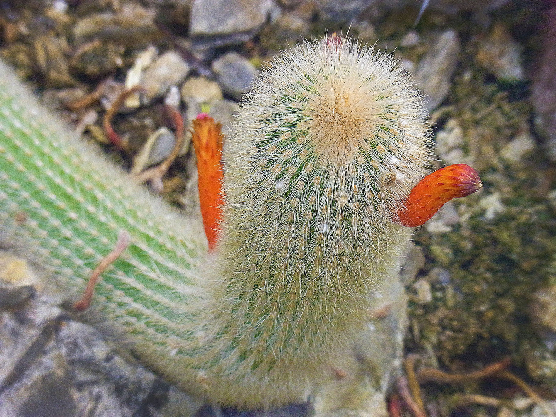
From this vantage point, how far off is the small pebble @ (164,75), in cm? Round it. 25 centimetres.
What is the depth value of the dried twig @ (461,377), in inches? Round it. 8 inches.
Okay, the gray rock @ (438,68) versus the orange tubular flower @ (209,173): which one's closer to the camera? The orange tubular flower.
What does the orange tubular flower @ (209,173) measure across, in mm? 7 millimetres.
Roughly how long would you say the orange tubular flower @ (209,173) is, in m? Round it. 0.04 metres.
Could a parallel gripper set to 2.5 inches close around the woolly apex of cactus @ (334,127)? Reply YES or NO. YES.
